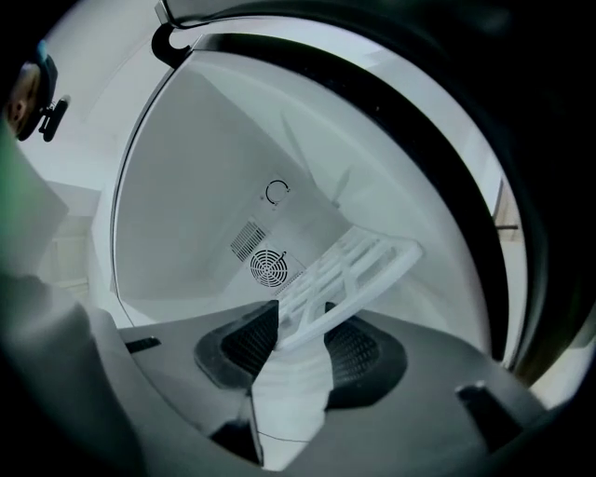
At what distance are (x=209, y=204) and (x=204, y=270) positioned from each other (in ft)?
0.682

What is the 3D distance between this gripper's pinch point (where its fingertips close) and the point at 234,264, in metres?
0.230

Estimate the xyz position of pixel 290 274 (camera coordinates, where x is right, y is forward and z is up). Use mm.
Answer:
(-16, 265, -74)

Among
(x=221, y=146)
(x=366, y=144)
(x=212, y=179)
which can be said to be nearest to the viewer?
(x=366, y=144)

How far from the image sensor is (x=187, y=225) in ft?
0.589

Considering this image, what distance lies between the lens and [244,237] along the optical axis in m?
0.276

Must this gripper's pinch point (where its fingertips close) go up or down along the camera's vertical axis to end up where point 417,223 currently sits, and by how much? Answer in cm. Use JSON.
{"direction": "up", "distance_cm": 5.8}

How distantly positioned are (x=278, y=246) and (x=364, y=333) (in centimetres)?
21.6

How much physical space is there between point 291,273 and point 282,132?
0.231 metres

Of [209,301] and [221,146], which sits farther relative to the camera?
[209,301]

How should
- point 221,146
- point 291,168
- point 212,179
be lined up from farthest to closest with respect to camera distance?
point 291,168
point 212,179
point 221,146

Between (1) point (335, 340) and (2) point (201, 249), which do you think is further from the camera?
(2) point (201, 249)

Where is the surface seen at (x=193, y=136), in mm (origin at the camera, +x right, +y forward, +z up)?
(-97, 95, 92)

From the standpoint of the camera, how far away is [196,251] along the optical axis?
0.240 metres

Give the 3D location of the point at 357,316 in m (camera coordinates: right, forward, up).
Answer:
(0.036, 0.075, -0.049)

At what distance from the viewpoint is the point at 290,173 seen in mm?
235

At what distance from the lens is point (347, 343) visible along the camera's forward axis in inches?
2.89

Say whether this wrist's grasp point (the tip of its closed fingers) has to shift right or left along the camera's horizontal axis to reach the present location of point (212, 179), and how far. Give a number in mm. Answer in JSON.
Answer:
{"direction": "left", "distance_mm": 103}

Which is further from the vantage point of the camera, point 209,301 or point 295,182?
point 209,301

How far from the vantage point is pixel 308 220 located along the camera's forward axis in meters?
0.244

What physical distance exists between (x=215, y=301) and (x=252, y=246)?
7.10 inches

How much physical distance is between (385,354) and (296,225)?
0.221 meters

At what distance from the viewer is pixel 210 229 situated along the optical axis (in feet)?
0.777

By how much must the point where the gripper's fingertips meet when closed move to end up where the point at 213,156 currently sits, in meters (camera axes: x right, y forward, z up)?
(-0.088, 0.024, 0.143)

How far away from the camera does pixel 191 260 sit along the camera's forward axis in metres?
0.246

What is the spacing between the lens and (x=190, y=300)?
0.251 m

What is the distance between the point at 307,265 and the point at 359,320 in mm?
186
